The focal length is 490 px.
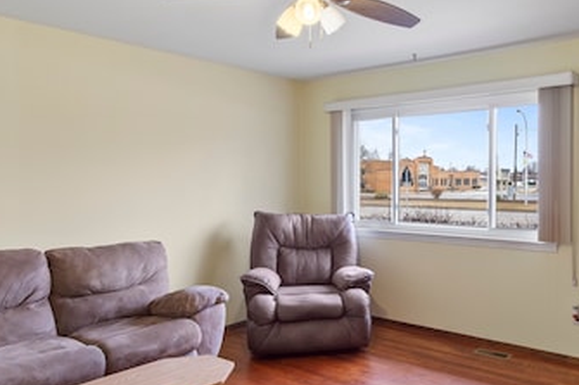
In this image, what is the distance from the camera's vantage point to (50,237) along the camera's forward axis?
361cm

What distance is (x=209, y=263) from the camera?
443 centimetres

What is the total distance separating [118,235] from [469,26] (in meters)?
2.93

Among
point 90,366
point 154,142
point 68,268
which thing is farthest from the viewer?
point 154,142

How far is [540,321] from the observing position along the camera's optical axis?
3.37 metres

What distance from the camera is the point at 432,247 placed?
4.03 metres

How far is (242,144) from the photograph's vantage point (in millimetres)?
4631

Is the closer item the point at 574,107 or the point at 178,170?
the point at 574,107

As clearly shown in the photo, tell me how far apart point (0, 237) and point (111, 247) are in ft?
2.01

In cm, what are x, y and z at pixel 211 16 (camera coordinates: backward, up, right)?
(-314, 109, -45)

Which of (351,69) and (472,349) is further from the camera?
(351,69)

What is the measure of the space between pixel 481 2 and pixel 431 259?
2.20 metres

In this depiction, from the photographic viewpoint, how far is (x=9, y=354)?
2.82m

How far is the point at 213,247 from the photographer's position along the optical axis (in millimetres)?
4450

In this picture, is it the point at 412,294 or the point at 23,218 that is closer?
the point at 23,218

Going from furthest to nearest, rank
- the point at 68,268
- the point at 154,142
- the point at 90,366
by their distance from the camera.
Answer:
the point at 154,142
the point at 68,268
the point at 90,366

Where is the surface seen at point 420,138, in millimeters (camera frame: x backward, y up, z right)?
(-4278, 489, 1209)

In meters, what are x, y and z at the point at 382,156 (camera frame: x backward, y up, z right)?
(-4.59, 0.35, 0.92)

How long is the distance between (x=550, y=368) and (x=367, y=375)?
4.24 feet

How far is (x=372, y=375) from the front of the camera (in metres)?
3.25

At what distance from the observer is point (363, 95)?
14.8 ft

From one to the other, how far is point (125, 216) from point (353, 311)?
6.10 feet

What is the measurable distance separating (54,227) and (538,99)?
3524 mm
